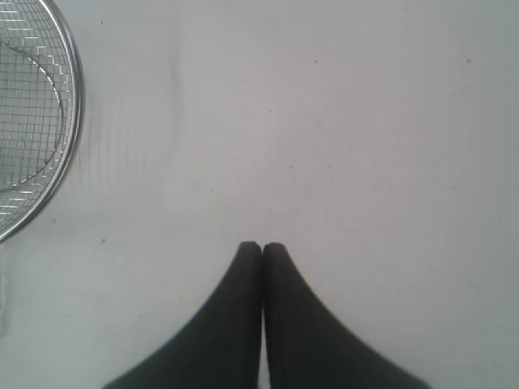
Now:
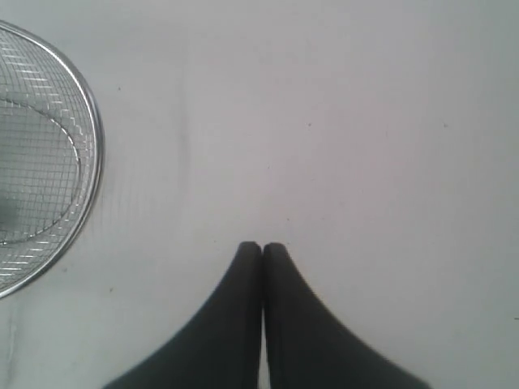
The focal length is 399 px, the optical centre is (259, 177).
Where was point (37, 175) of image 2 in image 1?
[17, 120]
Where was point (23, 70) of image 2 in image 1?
out of view
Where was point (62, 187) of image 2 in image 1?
[45, 133]
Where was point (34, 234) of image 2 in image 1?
[17, 183]
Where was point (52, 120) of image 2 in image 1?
[28, 58]
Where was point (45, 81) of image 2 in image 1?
[18, 14]
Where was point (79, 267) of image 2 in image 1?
[68, 217]
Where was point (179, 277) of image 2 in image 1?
[174, 228]
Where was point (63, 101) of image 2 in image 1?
[39, 37]
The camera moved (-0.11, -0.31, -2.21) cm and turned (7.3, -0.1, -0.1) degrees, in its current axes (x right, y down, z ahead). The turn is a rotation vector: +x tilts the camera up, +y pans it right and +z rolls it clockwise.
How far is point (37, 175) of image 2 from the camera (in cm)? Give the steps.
In image 1: (17, 120)
Lens distortion: small
Corrected for the turn = (17, 120) rotated by (-7.3, 0.1, 0.1) degrees = (20, 171)
Parallax in x = 20 - 37 = -17 px
Pixels from centre = 20 - 259 = -239 px
Depth = (focal length × move right - pixels from centre × move ahead) / parallax = (399 × (-0.11) - (-239) × (-2.21)) / (-17) = (-43.89 - 528.19) / (-17) = -572.08 / (-17) = 33.7 cm
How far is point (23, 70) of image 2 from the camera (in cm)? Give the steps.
In image 1: out of view, so can't triangulate
Estimated depth ≈ 32.0 cm
